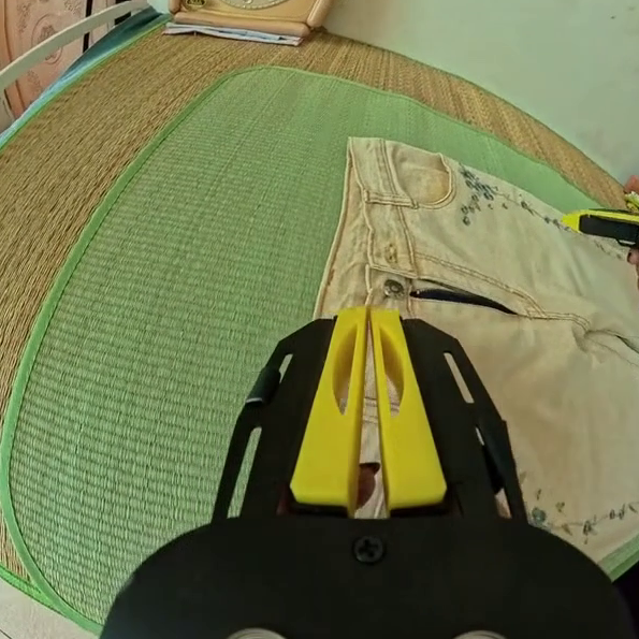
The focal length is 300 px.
What's the depth to the point at (490, 293), in centimetres? A rough figure will do.
Answer:
The point at (490, 293) is at a depth of 27 centimetres.
Please compute the straight-line distance between the point at (193, 183) and the point at (437, 437). (in centimetres) A rough figure will do.
Answer:
Taking depth into account, the point at (193, 183) and the point at (437, 437) are 31 centimetres apart.
Of the point at (422, 184) and the point at (437, 437), which sits deeper in the scene?
Answer:
When the point at (422, 184) and the point at (437, 437) are compared by camera distance, the farther is the point at (422, 184).
